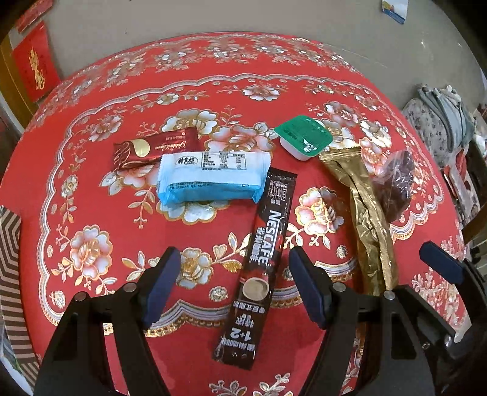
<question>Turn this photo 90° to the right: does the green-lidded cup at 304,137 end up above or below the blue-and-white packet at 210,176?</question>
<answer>below</answer>
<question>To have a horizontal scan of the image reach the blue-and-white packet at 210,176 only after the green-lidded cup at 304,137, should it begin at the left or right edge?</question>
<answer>right</answer>
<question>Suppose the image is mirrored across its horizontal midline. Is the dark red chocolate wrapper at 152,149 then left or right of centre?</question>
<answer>left</answer>
